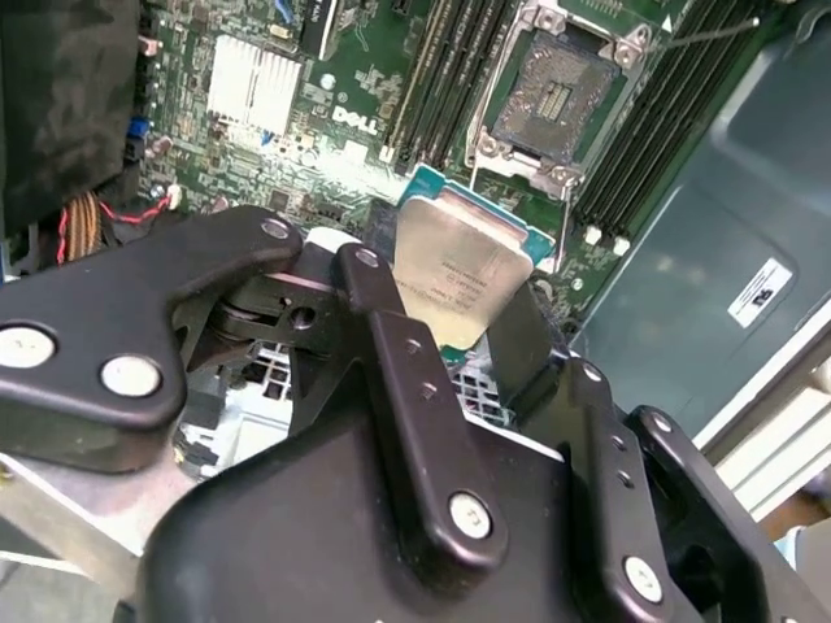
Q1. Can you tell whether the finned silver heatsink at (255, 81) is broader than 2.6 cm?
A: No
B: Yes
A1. B

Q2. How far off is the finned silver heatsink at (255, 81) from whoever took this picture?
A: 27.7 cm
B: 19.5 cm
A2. A

